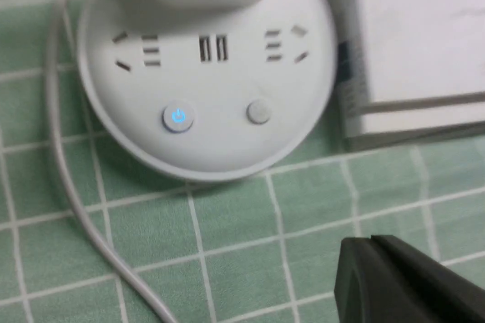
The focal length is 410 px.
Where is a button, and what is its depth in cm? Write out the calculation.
Pixel: (179, 113)
Opposite edges: (163, 117), (194, 117)
Size in pixels = 194 - 163 = 31 px
Actual size: about 1.5 cm
Depth = focal length * actual size / size in pixels = 410 * 1.5 / 31 = 19.8 cm
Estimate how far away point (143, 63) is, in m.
0.206
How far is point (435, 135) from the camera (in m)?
0.261
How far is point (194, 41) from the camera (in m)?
0.209
